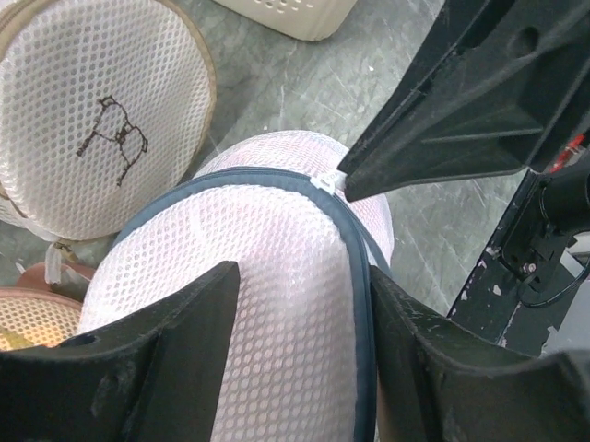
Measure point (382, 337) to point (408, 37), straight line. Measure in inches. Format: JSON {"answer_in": 16.0}
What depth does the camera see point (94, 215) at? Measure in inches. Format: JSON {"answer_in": 10.0}
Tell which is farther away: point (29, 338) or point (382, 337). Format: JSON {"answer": "point (29, 338)"}
